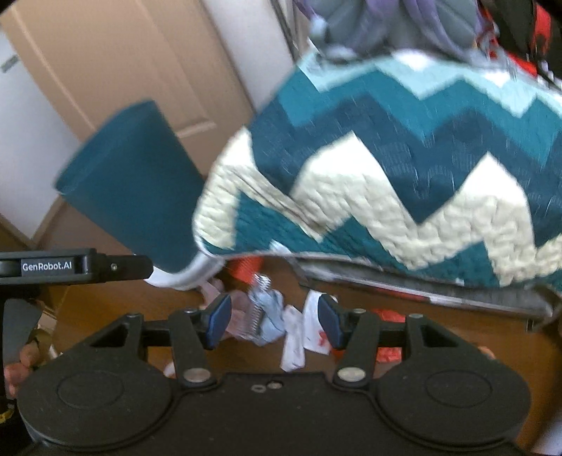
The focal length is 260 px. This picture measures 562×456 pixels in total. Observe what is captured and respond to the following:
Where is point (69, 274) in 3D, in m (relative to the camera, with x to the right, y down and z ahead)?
(-0.120, 0.021, 0.116)

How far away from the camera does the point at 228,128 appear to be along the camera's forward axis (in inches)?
30.82

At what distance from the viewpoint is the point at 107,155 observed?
0.982 feet

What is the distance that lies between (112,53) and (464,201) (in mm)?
931

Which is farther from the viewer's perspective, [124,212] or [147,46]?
[147,46]

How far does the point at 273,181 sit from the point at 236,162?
51 millimetres

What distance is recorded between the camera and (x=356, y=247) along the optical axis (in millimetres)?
315

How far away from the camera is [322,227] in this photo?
1.041ft

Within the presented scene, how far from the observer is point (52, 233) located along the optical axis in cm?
144.4

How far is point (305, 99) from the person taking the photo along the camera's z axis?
324 mm

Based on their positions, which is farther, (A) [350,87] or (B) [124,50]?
(B) [124,50]

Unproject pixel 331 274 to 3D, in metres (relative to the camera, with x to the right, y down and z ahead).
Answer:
(0.106, 0.066, 0.489)

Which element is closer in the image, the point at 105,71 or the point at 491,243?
the point at 491,243

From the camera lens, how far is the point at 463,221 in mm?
197

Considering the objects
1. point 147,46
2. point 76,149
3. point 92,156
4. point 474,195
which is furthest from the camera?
point 76,149

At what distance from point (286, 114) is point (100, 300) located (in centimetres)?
94.4

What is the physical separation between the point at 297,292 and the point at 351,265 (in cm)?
16.7

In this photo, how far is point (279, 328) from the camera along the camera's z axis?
516mm

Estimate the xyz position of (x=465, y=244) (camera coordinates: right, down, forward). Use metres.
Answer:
(0.192, 0.005, 0.216)

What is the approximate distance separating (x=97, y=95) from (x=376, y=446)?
3.501 feet

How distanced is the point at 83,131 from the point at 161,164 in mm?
813

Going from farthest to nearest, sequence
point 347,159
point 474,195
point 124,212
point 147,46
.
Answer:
point 147,46 > point 124,212 > point 347,159 > point 474,195

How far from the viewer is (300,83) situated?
36.0 centimetres
